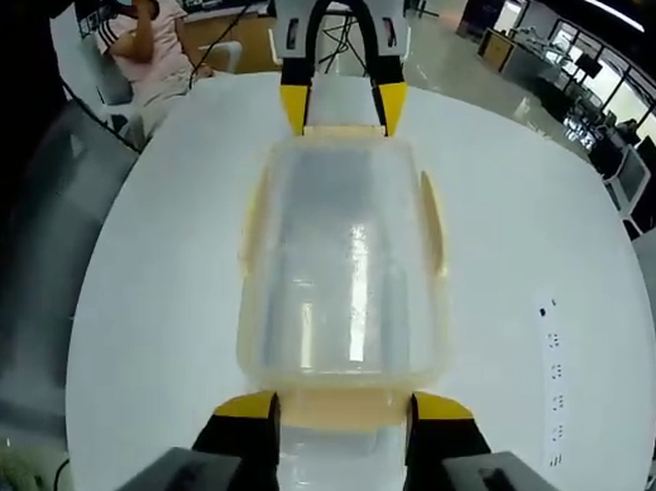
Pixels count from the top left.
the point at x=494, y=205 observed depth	335 millimetres
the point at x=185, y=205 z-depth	285 millimetres
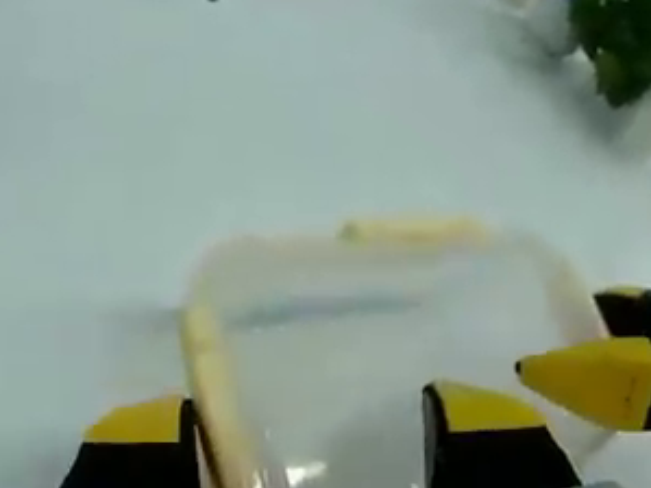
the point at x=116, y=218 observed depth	202 millimetres
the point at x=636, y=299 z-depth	187 millimetres
